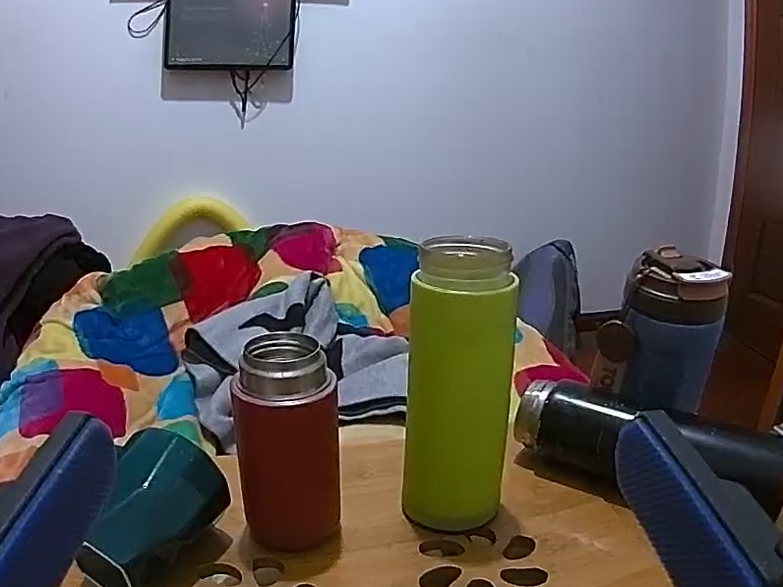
Question: For the taller green bottle at [459, 383] and the colourful quilt at [170, 319], which is farther from the camera?
Options: the colourful quilt | the taller green bottle
Answer: the colourful quilt

Question: Find the true width of the red bottle at [288, 440].
Options: 8.3 cm | 5.9 cm | 11.7 cm
Answer: 5.9 cm

Question: Measure the black flask at [587, 425] to the taller green bottle at [459, 383], straight line.
Options: 12.7 cm | 9.0 cm
Answer: 12.7 cm

Question: which is nearer, the black flask at [587, 425] or the dark green cup at [155, 518]
Options: the black flask | the dark green cup
Answer: the dark green cup

Question: Guess how far the red bottle at [288, 440] is from the lens.
Options: 17.3 cm | 31.7 cm | 57.8 cm
Answer: 31.7 cm

